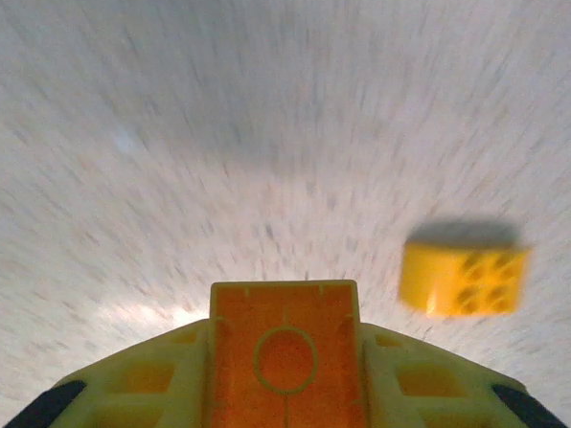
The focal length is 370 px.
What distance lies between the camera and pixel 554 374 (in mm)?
220

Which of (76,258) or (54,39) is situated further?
(76,258)

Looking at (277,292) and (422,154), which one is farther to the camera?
(422,154)

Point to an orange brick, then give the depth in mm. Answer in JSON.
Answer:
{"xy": [285, 362], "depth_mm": 77}

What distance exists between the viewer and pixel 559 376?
22.0 cm

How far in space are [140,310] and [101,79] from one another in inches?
3.94

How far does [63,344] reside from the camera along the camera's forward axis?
166mm

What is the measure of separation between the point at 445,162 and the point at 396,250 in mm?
48

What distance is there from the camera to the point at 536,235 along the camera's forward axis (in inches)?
7.67

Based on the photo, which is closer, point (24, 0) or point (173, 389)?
point (173, 389)

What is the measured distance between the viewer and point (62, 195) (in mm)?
152

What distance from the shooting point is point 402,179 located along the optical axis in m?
0.17

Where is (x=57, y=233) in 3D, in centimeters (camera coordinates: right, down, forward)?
(-9.6, 0.8, 15.5)

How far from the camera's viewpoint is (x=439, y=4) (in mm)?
159

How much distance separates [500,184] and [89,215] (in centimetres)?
19.2

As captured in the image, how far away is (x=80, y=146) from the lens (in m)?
0.15

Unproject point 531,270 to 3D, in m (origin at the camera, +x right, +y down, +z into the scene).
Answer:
(0.131, 0.030, 0.199)

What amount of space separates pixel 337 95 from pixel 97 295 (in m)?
0.14
